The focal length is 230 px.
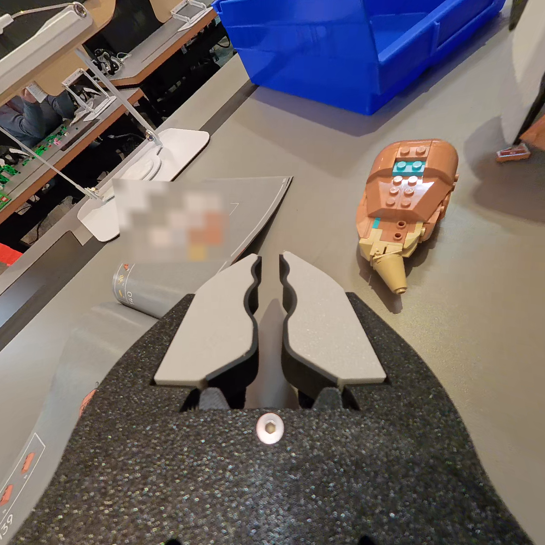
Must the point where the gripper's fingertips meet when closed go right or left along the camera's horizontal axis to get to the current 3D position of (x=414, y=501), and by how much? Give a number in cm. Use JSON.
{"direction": "right", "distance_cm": 2.6}

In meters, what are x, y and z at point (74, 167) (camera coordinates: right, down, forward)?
(-1.153, -0.608, 1.329)

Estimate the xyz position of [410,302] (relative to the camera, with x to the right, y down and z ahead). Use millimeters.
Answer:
(85, 18, 142)

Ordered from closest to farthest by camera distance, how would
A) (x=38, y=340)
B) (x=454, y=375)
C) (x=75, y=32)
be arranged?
1. (x=454, y=375)
2. (x=38, y=340)
3. (x=75, y=32)

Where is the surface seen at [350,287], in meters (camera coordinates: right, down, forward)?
(0.055, 0.011, 0.160)

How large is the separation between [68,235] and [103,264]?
14.6cm

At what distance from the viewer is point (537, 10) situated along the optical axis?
11.3cm

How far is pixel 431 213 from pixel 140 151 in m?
0.481

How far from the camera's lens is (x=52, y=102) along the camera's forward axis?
1.395 m

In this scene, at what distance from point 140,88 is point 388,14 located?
158.3 cm

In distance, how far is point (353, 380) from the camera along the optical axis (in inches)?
2.49

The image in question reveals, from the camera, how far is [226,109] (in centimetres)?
38.3

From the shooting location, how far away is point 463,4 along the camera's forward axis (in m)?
0.198

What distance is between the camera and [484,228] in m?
0.147

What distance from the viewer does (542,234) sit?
0.440ft

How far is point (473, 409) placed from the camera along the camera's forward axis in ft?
0.359

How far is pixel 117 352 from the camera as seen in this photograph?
17.6 cm

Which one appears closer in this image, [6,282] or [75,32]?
[75,32]

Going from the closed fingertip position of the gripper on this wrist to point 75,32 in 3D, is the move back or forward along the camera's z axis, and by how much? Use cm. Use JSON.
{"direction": "forward", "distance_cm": 13.8}

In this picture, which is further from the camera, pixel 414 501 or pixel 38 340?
pixel 38 340

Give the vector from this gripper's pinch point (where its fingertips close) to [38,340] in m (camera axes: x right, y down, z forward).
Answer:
(-0.265, 0.087, 0.115)

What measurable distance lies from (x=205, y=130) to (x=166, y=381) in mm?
416

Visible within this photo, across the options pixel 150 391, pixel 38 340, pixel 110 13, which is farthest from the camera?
pixel 110 13

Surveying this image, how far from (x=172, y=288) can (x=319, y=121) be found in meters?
0.250

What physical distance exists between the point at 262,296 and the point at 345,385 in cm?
12.4

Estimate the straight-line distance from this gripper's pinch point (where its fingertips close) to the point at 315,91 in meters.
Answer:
0.251

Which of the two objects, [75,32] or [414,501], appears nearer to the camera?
[414,501]
